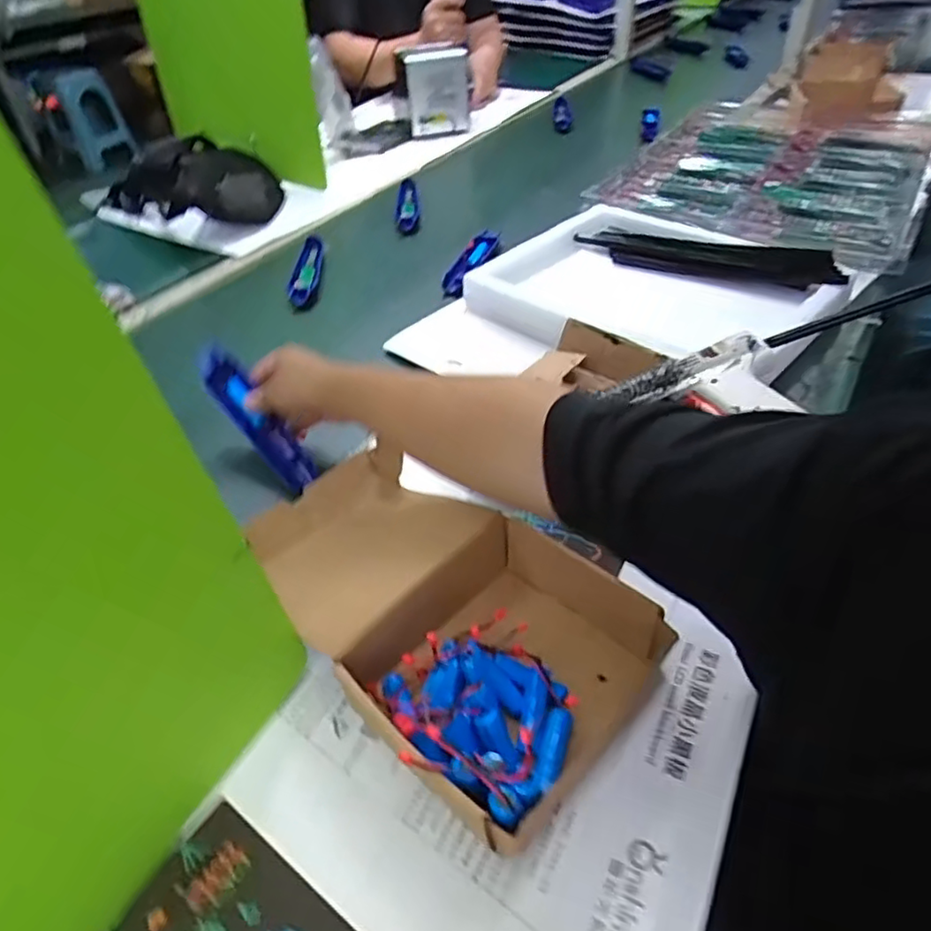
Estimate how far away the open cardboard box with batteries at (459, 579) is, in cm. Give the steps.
Opposite edges: (319, 478), (601, 757)
Actual size ≈ 27.8 cm
Apparent size = √((601 − 319)² + (757 − 478)²) = 397 px
Focal length ≈ 640 px
Distance = focal length × actual size / apparent size = 640 × 27.8 / 397 = 44.8 cm
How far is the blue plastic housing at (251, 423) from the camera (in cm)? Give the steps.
Opposite edges: (204, 354), (309, 484)
Actual size ≈ 15.5 cm
Apparent size = √((309 − 204)² + (484 − 354)²) = 167 px
Distance = focal length × actual size / apparent size = 640 × 15.5 / 167 = 59.4 cm
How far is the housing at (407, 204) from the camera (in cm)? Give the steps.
Opposite edges: (407, 178), (407, 236)
Actual size ≈ 9.7 cm
Apparent size = 236 − 178 = 58 px
Distance = focal length × actual size / apparent size = 640 × 9.7 / 58 = 107.0 cm
